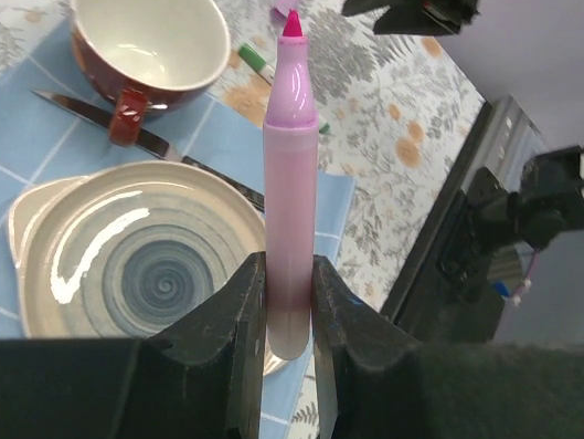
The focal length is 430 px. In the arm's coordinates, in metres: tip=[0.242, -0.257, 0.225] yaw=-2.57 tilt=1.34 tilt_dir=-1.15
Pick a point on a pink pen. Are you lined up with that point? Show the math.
Pink pen: pixel (290, 129)
Where the gripper would land if it went straight down: (142, 332)
Error right in the picture ≈ -0.029 m (measured in the arm's xy plane; from this camera angle, the point appears right of the landing spot)
Error up in the picture ≈ 0.016 m
Picture right, in the arm's axes = (cos(yaw), sin(yaw)) = (cos(-2.57), sin(-2.57)) = (-0.841, -0.541)
Picture up, in the arm's axes = (-sin(yaw), cos(yaw)) = (0.541, -0.841)
Move = error right × picture right + error up × picture up = -0.029 × (-0.841, -0.541) + 0.016 × (0.541, -0.841) = (0.033, 0.002) m
Goal = tip + move = (0.242, -0.257) + (0.033, 0.002) = (0.275, -0.255) m
Length of the move = √(0.033² + 0.002²) = 0.033 m
Lined up (within 0.02 m)? 0.033 ≥ 0.02, so no
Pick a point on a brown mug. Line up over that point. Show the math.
Brown mug: pixel (150, 35)
Where the gripper would land if it went straight down: (142, 332)
Error right in the picture ≈ -0.034 m
Error up in the picture ≈ 0.232 m
Picture right, in the arm's axes = (cos(yaw), sin(yaw)) = (cos(-2.57), sin(-2.57)) = (-0.841, -0.541)
Picture up, in the arm's axes = (-sin(yaw), cos(yaw)) = (0.541, -0.841)
Move = error right × picture right + error up × picture up = -0.034 × (-0.841, -0.541) + 0.232 × (0.541, -0.841) = (0.154, -0.177) m
Goal = tip + move = (0.242, -0.257) + (0.154, -0.177) = (0.396, -0.434) m
Length of the move = √(0.154² + (-0.177)²) = 0.235 m
Lined up before moving (within 0.02 m)? 0.235 ≥ 0.02, so no
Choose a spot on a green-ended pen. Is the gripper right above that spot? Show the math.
Green-ended pen: pixel (246, 52)
Where the gripper would land if it went straight down: (142, 332)
Error right in the picture ≈ 0.061 m
Error up in the picture ≈ 0.278 m
Picture right, in the arm's axes = (cos(yaw), sin(yaw)) = (cos(-2.57), sin(-2.57)) = (-0.841, -0.541)
Picture up, in the arm's axes = (-sin(yaw), cos(yaw)) = (0.541, -0.841)
Move = error right × picture right + error up × picture up = 0.061 × (-0.841, -0.541) + 0.278 × (0.541, -0.841) = (0.099, -0.267) m
Goal = tip + move = (0.242, -0.257) + (0.099, -0.267) = (0.341, -0.524) m
Length of the move = √(0.099² + (-0.267)²) = 0.285 m
Lined up (within 0.02 m)? 0.285 ≥ 0.02, so no
